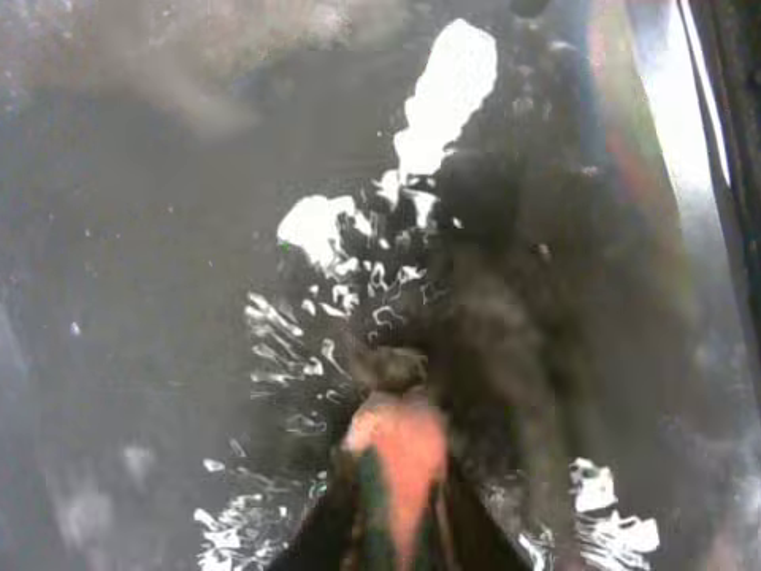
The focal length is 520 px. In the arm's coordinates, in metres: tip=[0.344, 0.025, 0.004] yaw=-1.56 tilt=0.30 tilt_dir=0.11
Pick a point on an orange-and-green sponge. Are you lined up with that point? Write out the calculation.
Orange-and-green sponge: at (401, 452)
Spot straight below the gripper: (398, 450)
Gap right in the picture ≈ 0.001 m
Gap up in the picture ≈ 0.008 m
Picture right, in the arm's axes = (cos(yaw), sin(yaw)) = (cos(-1.56), sin(-1.56)) = (0.011, -1.000)
Picture up, in the arm's axes = (-sin(yaw), cos(yaw)) = (1.000, 0.011)
Move = gap right * picture right + gap up * picture up = 0.001 * (0.011, -1.000) + 0.008 * (1.000, 0.011) = (0.008, -0.001) m
Target = tip + move = (0.344, 0.025) + (0.008, -0.001) = (0.352, 0.024) m
Length of the move = sqrt(0.008^2 + (-0.001)^2) = 0.008 m
Lined up (within 0.02 m)? 0.008 < 0.02, so yes
